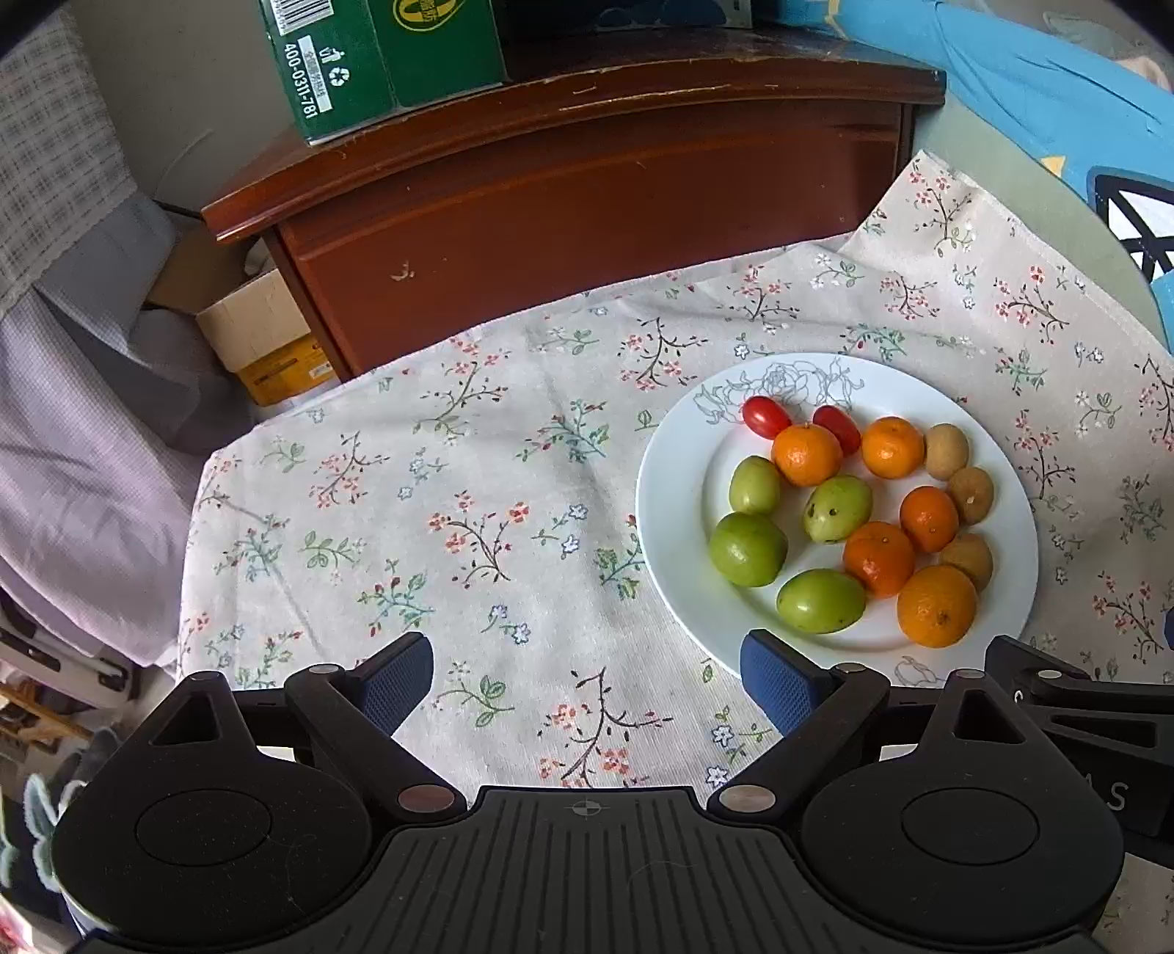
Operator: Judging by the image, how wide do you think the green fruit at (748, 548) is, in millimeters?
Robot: 32
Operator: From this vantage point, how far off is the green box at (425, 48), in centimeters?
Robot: 19.2
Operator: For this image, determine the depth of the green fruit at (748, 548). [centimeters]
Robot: 21.3
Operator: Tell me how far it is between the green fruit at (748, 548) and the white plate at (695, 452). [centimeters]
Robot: 7.1
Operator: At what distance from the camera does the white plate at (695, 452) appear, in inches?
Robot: 10.6
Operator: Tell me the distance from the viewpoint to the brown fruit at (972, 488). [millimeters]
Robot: 213
